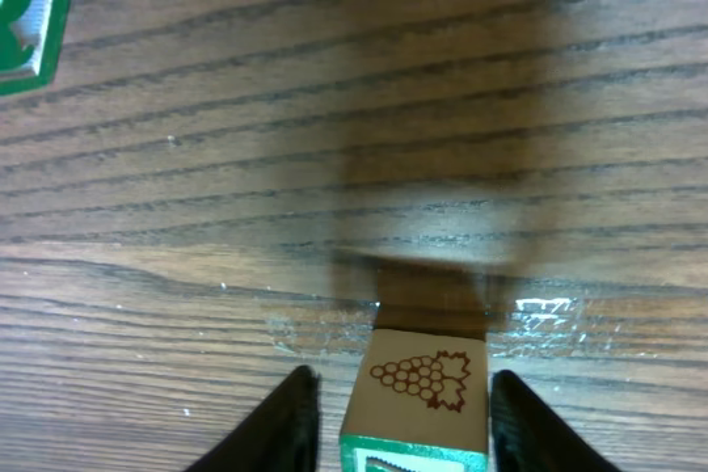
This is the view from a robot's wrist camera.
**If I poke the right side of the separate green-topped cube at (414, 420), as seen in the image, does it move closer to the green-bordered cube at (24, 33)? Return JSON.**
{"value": "yes"}

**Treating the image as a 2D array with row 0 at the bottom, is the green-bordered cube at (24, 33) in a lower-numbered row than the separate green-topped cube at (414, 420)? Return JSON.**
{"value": "no"}

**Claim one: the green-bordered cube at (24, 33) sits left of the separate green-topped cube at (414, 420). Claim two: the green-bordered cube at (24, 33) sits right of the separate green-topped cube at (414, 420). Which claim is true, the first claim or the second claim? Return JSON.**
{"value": "the first claim"}

